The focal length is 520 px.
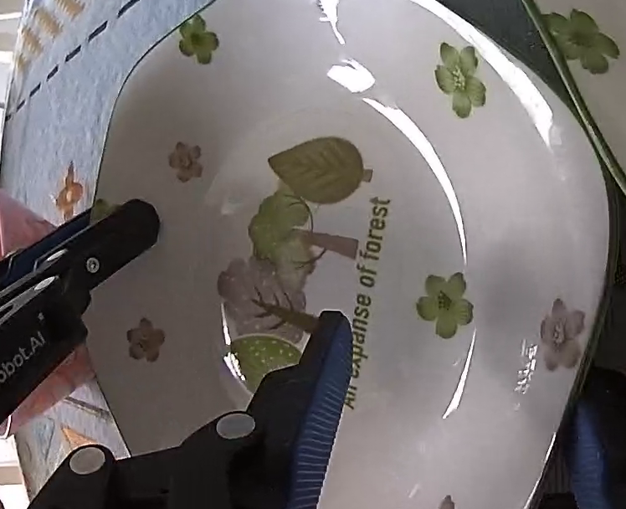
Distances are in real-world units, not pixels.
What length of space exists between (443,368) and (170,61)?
13.7 cm

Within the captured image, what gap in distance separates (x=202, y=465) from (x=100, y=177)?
149 millimetres

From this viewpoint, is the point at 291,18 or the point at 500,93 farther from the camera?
the point at 291,18

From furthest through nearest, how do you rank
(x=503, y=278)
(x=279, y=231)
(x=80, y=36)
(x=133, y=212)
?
(x=80, y=36)
(x=133, y=212)
(x=279, y=231)
(x=503, y=278)

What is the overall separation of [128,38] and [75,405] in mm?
220

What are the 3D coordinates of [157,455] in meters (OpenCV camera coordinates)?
(-0.029, 0.036, 0.085)

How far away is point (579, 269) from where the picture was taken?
0.083 m

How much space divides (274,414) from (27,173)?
362 millimetres

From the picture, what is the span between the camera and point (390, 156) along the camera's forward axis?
139 millimetres

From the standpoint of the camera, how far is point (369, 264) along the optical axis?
0.475 ft

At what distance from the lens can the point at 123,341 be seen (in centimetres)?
19.9

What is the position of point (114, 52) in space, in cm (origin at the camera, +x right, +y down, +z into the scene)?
(-12.3, -11.2, 27.2)

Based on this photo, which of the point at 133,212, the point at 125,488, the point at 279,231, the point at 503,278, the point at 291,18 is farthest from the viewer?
the point at 133,212

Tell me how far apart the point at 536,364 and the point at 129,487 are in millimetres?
80

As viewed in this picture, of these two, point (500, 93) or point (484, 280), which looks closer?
point (500, 93)

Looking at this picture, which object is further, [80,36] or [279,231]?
[80,36]

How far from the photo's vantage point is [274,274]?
169mm

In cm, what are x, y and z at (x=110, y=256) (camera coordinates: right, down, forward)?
(-7.4, 0.2, 17.8)

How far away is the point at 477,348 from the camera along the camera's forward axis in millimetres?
122

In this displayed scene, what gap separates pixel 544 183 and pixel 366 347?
73mm

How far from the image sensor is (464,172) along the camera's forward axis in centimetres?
12.1

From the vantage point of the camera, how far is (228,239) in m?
0.183

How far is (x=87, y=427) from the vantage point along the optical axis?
287mm
